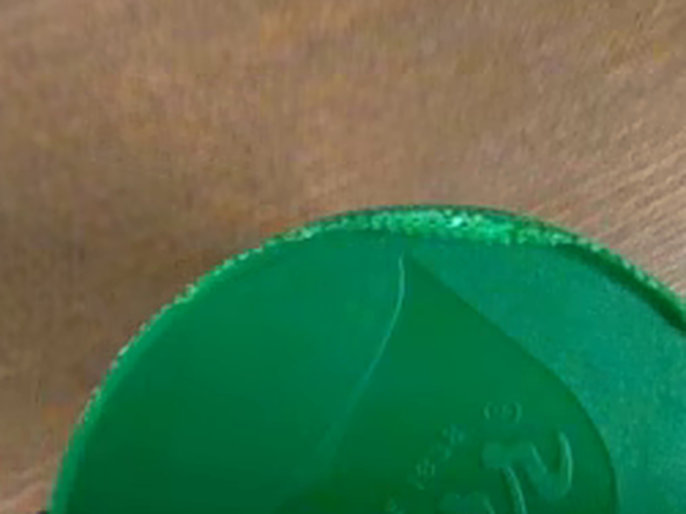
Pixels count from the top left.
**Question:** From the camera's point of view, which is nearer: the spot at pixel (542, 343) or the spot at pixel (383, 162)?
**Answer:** the spot at pixel (542, 343)

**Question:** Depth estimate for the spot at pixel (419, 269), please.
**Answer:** around 7.3 centimetres

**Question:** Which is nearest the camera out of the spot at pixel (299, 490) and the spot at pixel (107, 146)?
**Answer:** the spot at pixel (299, 490)

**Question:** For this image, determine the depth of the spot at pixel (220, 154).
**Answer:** around 21.8 centimetres

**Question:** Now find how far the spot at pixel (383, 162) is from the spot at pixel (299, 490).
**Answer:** around 15.5 centimetres

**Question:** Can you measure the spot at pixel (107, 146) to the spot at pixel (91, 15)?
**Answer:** around 3.4 centimetres

